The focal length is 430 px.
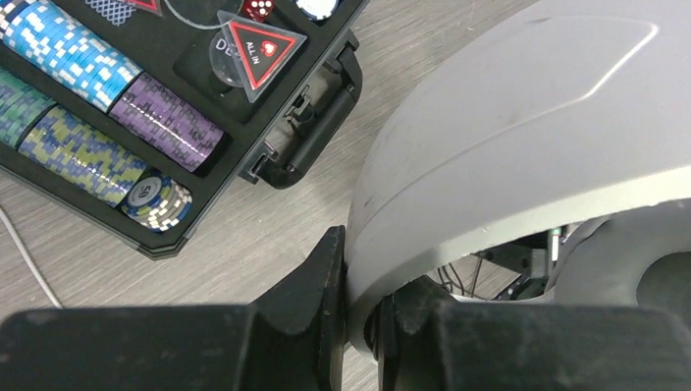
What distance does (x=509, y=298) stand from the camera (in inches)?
21.92

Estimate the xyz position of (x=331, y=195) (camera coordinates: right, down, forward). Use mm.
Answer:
(-14, 0, 433)

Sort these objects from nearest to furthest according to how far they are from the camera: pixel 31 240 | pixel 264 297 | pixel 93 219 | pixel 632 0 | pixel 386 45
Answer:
pixel 632 0
pixel 264 297
pixel 93 219
pixel 31 240
pixel 386 45

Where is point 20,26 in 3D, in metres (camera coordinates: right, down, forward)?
(-0.195, -0.102, 0.259)

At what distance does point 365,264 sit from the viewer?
0.295 feet

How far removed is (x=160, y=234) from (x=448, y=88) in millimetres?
292

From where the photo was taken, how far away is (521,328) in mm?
32

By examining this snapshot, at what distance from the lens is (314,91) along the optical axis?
0.41 m

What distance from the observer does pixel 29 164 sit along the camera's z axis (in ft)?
0.93

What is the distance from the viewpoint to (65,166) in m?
0.28

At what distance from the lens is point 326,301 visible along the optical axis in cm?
8.3

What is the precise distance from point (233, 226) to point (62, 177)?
0.469ft

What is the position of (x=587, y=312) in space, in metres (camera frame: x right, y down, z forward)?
(0.019, 0.009, 0.033)

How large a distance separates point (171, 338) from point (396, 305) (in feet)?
0.17

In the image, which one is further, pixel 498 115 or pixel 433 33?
pixel 433 33

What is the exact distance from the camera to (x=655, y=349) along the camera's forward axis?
31 millimetres

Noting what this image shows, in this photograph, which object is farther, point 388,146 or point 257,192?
point 257,192

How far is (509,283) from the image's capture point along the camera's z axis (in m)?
0.56

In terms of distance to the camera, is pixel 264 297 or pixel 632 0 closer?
pixel 632 0

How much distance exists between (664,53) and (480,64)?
31 mm

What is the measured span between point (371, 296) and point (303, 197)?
0.34 meters

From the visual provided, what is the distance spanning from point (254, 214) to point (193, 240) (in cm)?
5.8

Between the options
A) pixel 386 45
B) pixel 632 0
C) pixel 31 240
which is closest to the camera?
pixel 632 0
